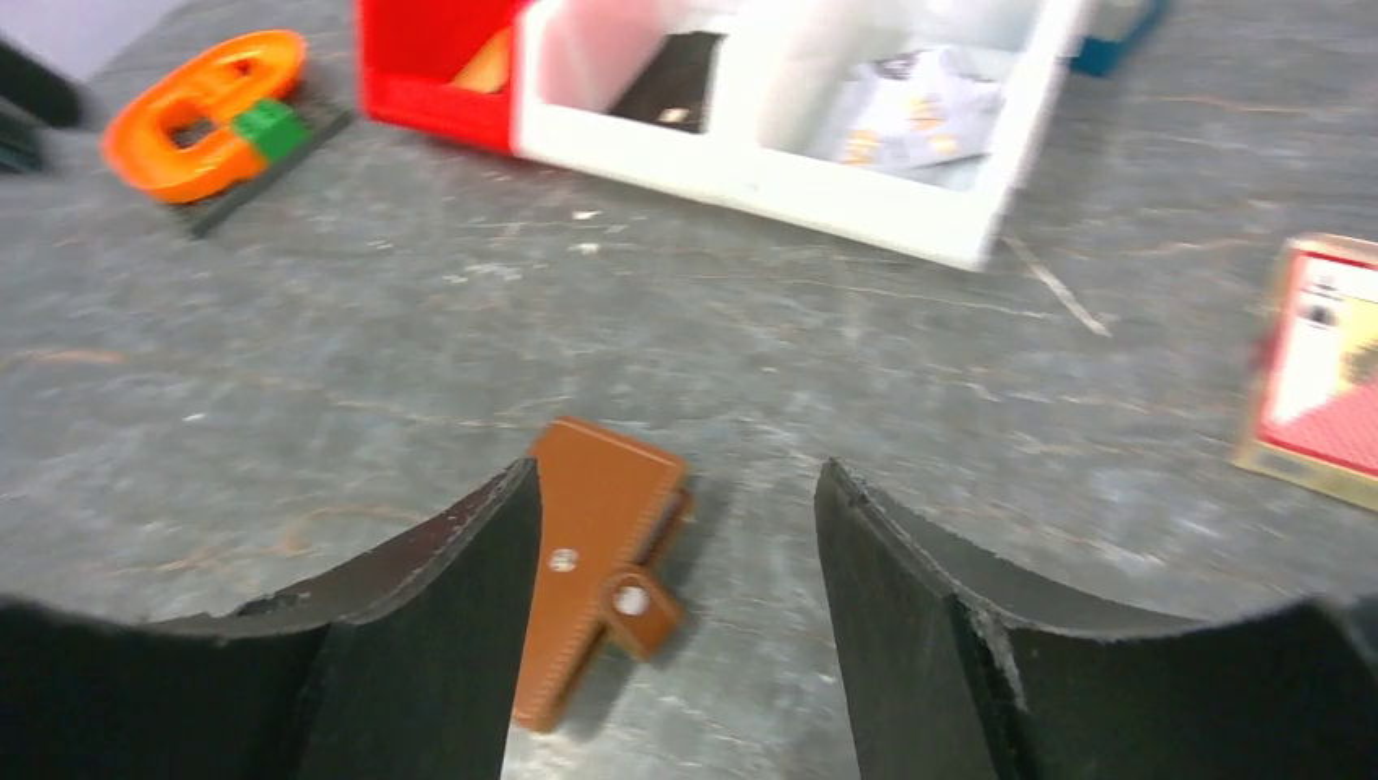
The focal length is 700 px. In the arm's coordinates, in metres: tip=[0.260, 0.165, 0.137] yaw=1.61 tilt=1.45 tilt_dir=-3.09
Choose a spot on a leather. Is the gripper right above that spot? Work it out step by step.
Leather: pixel (1021, 681)
Going straight down, the gripper lands at: (742, 621)
Error right in the image ≈ 0.042 m
Error up in the image ≈ -0.055 m
Image right, in the arm's axes = (cos(yaw), sin(yaw)) = (cos(1.61), sin(1.61)) = (-0.039, 0.999)
Image up, in the arm's axes = (-sin(yaw), cos(yaw)) = (-0.999, -0.039)
Move = error right · image right + error up · image up = 0.042 · (-0.039, 0.999) + (-0.055) · (-0.999, -0.039) = (0.053, 0.044) m
Target = tip + move = (0.260, 0.165) + (0.053, 0.044) = (0.313, 0.209) m
Length of the move = √(0.053² + 0.044²) = 0.069 m
Lined up (within 0.02 m)? 0.069 ≥ 0.02, so no
